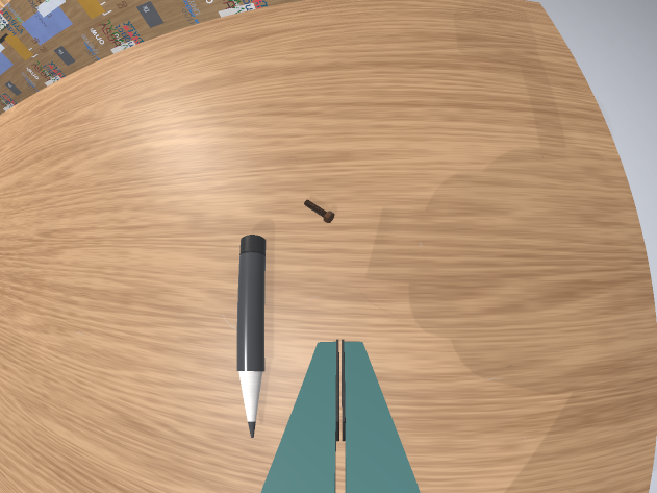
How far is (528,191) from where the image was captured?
0.587 ft

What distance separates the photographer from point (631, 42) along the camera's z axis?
1.078 meters

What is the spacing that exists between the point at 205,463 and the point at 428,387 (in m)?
0.130

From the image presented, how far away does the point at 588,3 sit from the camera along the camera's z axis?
122.4cm

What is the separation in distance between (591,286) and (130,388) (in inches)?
11.25

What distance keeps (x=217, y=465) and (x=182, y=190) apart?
18.1 cm

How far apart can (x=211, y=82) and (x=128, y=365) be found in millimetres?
236

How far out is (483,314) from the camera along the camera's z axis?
0.161 m

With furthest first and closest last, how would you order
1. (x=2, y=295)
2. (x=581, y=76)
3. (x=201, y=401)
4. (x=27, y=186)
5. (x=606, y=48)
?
(x=606, y=48)
(x=27, y=186)
(x=2, y=295)
(x=581, y=76)
(x=201, y=401)

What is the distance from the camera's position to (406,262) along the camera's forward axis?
17.8cm

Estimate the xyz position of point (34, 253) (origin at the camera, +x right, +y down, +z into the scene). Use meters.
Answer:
(-0.282, 0.007, 0.241)

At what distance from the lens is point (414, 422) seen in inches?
5.84

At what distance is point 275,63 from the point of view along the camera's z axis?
0.257 m

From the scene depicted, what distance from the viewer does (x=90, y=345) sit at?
0.195 metres

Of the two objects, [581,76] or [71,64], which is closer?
[581,76]

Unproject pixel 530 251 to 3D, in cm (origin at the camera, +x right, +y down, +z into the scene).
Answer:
(11.2, 0.3, 16.7)

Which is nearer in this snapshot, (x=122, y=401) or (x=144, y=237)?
(x=122, y=401)
